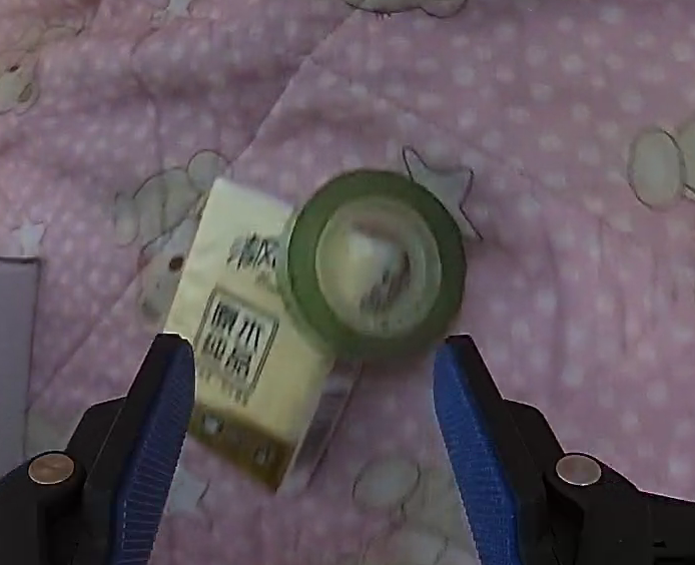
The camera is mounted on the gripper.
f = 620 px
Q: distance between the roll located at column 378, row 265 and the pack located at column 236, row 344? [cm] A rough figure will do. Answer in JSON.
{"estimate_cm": 4}
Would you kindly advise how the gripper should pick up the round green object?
Grip it gently by its outer sides
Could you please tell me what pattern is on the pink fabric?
Pale polka dots, stars and cartoon animals
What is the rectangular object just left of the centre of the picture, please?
A cream pack with Chinese characters, probably tissues
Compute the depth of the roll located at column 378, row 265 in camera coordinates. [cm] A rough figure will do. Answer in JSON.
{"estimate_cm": 15}
